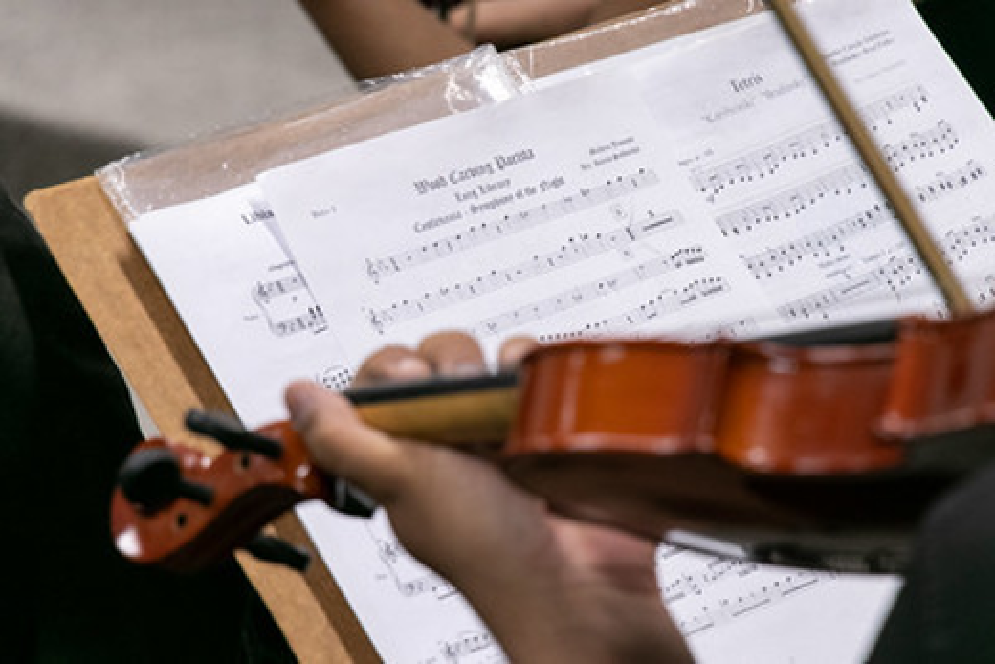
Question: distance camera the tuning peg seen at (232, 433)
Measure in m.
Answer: 0.761 meters

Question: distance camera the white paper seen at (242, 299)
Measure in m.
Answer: 0.897 meters

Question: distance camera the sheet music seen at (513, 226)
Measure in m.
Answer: 0.930 meters

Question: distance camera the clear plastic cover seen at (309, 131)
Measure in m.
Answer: 0.950 meters

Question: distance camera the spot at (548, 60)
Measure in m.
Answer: 0.987 meters

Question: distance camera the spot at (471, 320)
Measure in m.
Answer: 0.907 meters

